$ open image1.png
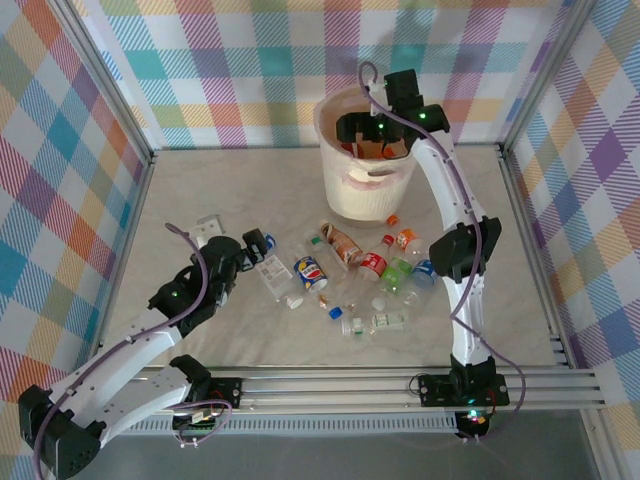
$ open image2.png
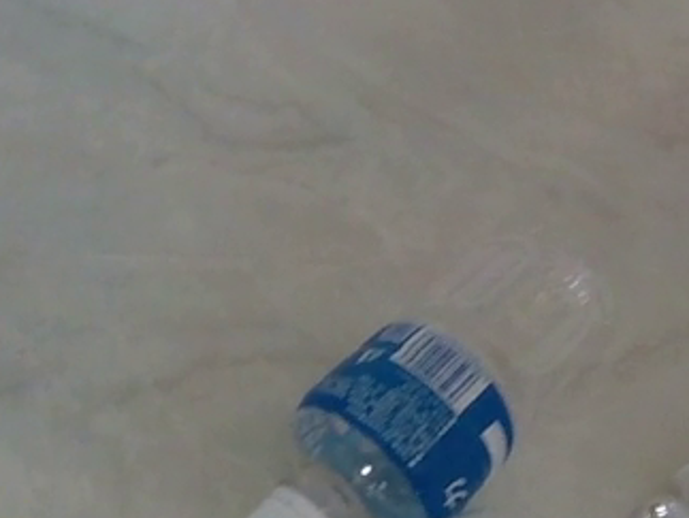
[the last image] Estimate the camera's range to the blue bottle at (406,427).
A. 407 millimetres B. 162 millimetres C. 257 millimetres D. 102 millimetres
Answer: C
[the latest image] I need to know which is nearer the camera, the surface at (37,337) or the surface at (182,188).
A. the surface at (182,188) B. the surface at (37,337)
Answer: B
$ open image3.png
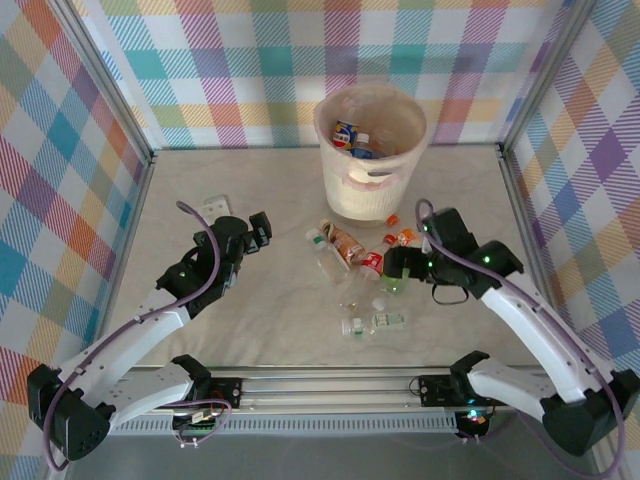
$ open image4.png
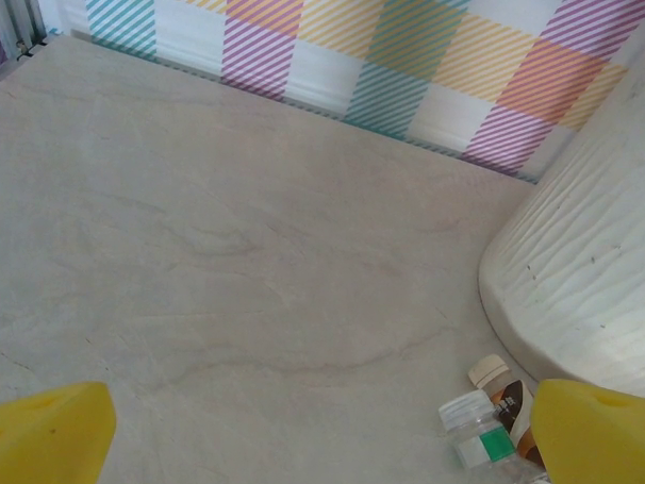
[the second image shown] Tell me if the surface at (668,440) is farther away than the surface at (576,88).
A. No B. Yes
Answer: A
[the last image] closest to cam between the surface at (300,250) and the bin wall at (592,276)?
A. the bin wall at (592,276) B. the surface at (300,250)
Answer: A
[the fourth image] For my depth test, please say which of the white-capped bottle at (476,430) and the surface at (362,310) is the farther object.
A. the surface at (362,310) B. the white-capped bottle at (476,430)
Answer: A
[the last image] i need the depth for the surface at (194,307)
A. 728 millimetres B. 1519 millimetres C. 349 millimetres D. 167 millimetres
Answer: C
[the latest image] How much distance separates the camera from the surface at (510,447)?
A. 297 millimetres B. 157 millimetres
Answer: A
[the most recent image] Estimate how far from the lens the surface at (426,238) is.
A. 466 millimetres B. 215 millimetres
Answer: A
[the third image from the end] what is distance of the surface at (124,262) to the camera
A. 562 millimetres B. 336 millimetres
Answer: B
